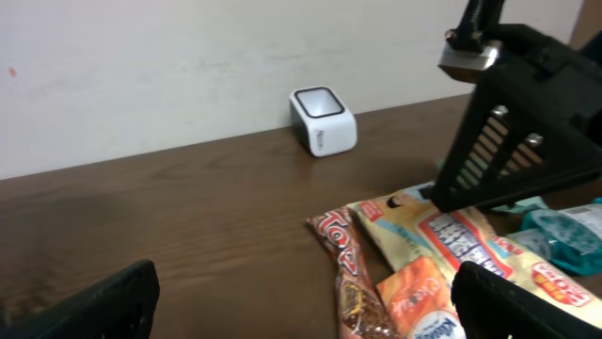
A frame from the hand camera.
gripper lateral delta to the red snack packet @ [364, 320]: Right: 5 centimetres
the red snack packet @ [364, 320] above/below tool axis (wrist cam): Down: 14 centimetres
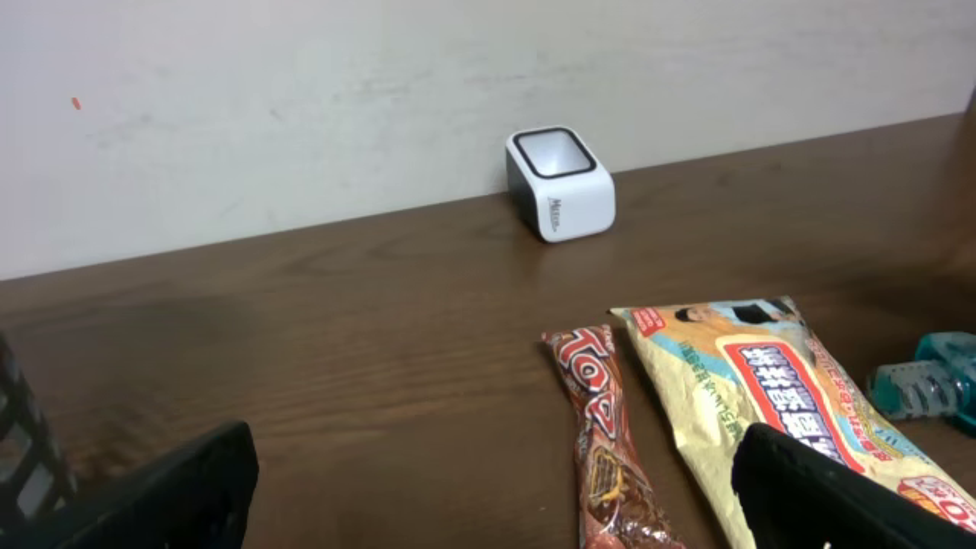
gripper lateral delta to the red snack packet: Right: 6 centimetres
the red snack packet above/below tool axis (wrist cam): Down: 14 centimetres
